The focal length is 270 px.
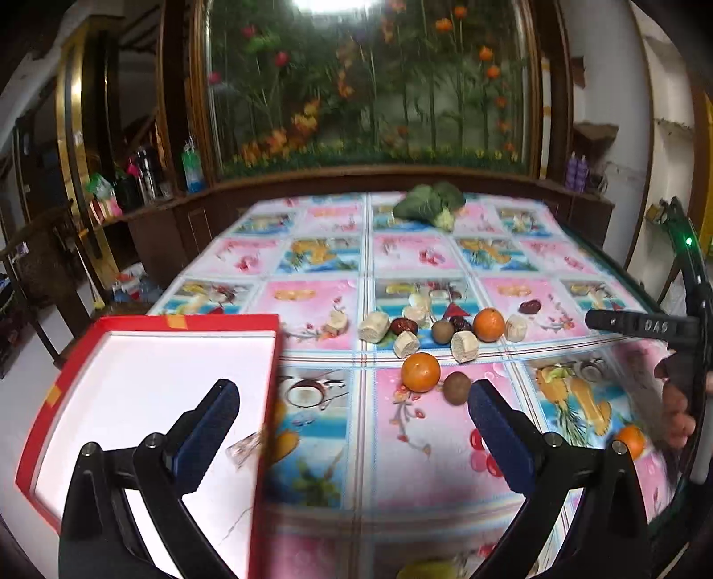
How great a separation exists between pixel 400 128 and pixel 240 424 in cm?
140.9

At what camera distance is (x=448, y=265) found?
0.378 metres

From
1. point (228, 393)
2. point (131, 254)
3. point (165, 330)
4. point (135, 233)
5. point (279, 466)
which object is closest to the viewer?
point (228, 393)

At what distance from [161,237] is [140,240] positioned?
0.189 metres

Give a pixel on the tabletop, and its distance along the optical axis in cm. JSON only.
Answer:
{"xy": [513, 258], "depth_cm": 39.3}

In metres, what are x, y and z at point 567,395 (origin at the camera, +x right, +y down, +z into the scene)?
(0.195, 0.086, 0.184)

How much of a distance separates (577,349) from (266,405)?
312 mm

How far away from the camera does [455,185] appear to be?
3.979ft

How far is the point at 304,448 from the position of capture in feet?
0.576

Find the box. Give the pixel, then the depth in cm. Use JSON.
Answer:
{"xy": [147, 401], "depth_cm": 18.6}

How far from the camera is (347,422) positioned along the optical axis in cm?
19.4

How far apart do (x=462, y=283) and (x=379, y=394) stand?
0.200 m

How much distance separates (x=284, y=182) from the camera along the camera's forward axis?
4.050 feet

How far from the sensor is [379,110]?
110.9 centimetres

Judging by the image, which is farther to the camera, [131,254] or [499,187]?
[131,254]

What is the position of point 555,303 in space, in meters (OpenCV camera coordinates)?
(0.266, 0.003, 0.293)

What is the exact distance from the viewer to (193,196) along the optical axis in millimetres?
1191

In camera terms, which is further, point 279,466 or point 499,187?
point 499,187

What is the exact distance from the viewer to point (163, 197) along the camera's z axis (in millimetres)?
1277
